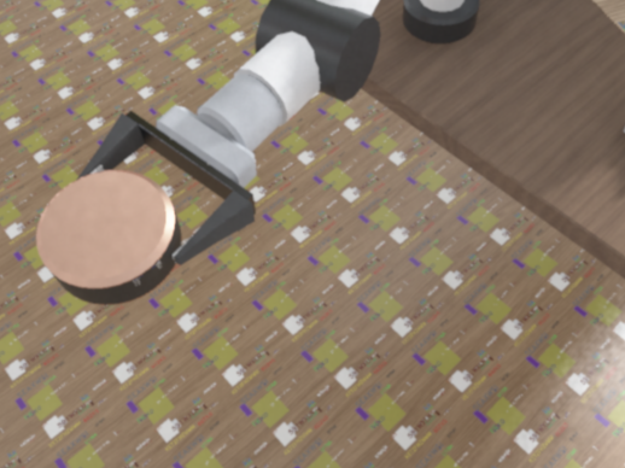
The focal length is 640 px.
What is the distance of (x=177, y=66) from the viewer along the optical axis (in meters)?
1.97

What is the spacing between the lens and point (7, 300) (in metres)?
1.56

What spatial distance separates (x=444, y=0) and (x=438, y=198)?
965 millimetres

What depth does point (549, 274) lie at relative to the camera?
4.954 ft

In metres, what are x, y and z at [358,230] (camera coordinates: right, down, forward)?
(0.117, -0.008, 1.609)

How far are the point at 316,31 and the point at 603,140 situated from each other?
14.16 inches

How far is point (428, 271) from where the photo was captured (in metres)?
1.53

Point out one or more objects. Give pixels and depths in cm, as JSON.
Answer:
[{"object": "can", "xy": [110, 237], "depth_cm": 39.6}]

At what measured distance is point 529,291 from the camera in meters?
1.49

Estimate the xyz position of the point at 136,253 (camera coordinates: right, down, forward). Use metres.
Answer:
(-0.106, 0.012, 0.390)

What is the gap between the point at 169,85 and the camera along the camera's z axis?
6.341 feet

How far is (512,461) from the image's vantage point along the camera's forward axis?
4.228ft

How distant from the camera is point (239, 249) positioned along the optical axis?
5.253 feet

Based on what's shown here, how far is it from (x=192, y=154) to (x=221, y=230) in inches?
2.30
